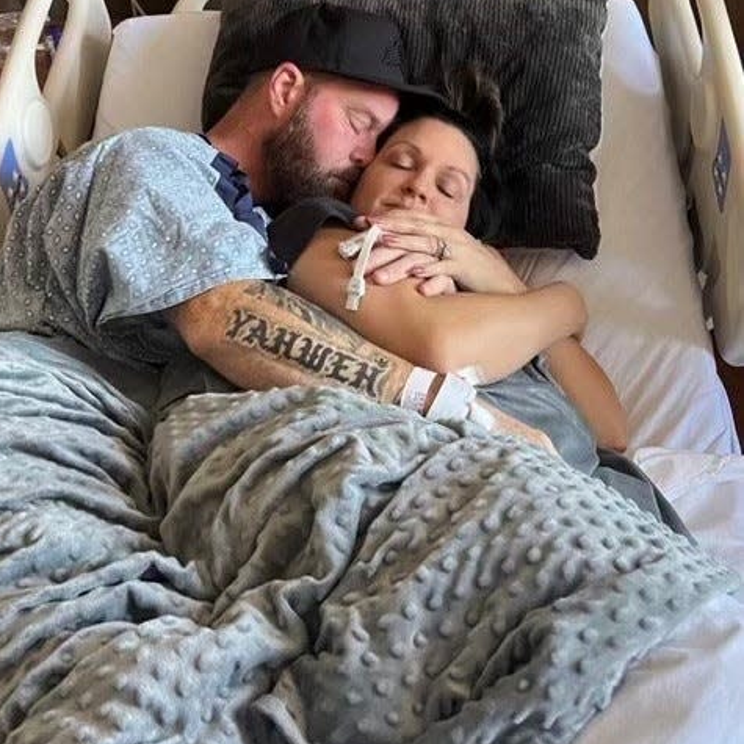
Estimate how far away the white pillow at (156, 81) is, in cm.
219.5
